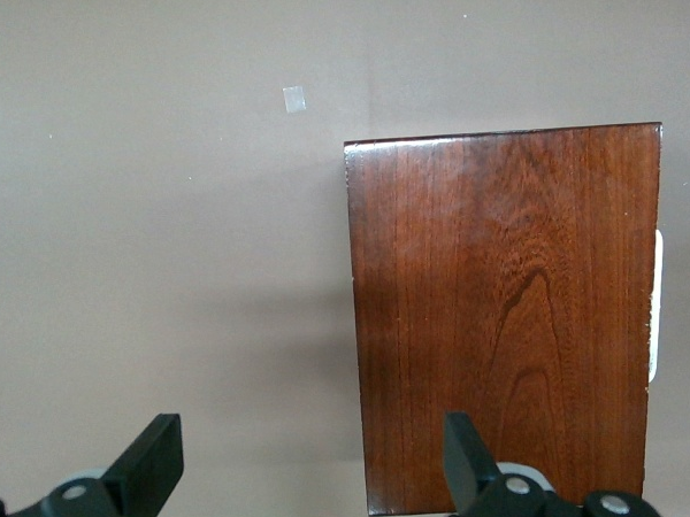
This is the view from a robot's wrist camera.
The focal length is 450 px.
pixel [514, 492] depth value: 4.1in
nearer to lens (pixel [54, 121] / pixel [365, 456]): pixel [365, 456]
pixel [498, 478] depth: 4.4in
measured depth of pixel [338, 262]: 22.8in
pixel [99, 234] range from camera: 22.5in
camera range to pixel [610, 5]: 20.8in
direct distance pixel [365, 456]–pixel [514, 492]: 12.6in
